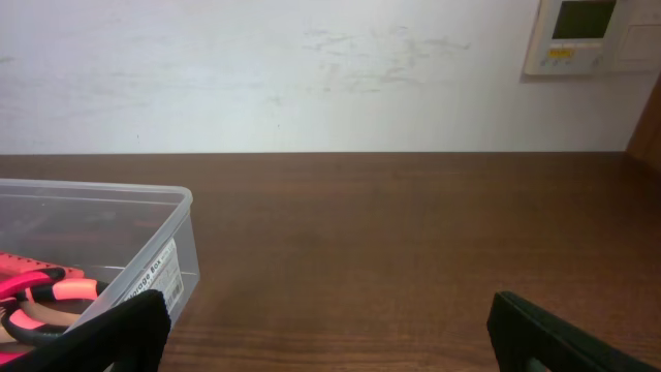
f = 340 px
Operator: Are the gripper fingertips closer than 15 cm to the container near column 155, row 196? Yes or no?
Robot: No.
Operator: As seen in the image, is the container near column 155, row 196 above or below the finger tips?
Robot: Above.
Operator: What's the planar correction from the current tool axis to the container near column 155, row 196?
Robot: Left: 15.9 cm / down: 6.6 cm.
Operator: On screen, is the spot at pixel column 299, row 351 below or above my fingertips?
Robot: Below.
